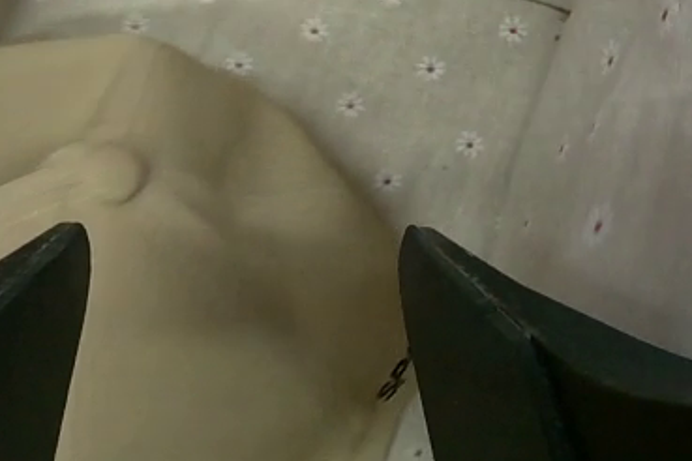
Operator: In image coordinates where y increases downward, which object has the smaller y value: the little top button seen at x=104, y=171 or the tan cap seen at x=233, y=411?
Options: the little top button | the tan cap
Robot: the little top button
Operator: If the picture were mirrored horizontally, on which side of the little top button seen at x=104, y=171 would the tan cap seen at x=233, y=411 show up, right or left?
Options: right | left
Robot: left
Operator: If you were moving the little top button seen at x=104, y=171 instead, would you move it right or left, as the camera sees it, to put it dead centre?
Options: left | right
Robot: right
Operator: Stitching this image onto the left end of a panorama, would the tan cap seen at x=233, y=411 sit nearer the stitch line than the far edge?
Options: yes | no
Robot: no
